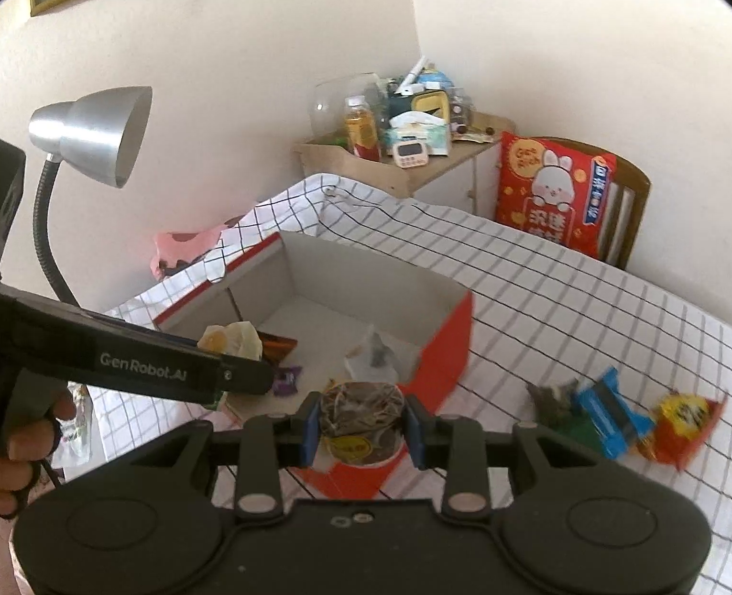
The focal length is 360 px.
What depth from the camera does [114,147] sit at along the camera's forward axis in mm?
296

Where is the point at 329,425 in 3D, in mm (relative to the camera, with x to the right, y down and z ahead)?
(-13, 45, 119)

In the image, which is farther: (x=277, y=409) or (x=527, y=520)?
(x=277, y=409)

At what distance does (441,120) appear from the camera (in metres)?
0.795

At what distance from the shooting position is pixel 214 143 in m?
0.702

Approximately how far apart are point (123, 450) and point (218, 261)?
0.361 metres

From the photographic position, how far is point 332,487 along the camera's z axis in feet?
0.752

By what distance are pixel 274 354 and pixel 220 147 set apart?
22.42 inches

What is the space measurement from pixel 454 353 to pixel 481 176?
756mm

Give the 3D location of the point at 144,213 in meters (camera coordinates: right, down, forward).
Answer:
(-0.472, -0.186, 0.640)

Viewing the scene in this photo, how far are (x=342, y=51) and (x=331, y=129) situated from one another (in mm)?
292

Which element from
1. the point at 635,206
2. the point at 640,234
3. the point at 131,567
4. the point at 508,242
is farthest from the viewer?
the point at 640,234

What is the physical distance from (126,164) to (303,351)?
348mm

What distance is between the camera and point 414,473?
0.297 metres

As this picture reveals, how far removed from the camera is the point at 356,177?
0.774 metres

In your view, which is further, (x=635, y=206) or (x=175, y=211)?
(x=635, y=206)

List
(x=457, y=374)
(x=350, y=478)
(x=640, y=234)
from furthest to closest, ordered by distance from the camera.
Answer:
(x=640, y=234) → (x=457, y=374) → (x=350, y=478)

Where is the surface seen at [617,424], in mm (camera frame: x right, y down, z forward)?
(233, 114, 253)

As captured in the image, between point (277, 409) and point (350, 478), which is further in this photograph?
point (277, 409)

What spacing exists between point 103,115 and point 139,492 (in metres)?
0.427

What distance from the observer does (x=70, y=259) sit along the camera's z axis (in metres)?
0.542

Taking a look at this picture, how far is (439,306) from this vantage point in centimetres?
35.6

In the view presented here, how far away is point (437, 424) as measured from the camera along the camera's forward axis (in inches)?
3.80
